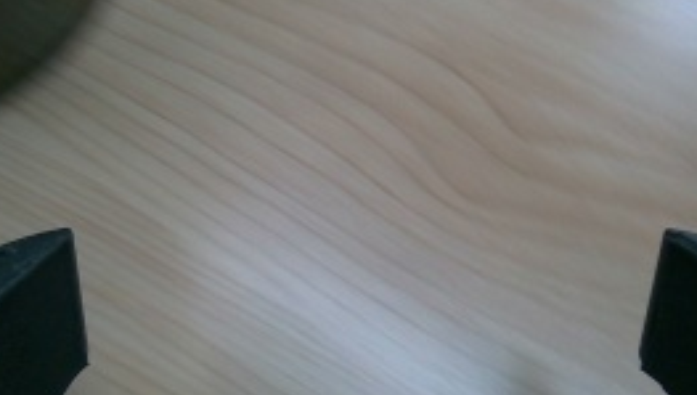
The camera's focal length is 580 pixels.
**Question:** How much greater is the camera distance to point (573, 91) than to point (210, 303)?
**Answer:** 3.6cm

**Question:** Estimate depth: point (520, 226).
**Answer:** 14.2cm

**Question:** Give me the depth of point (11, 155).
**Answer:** 14.7cm

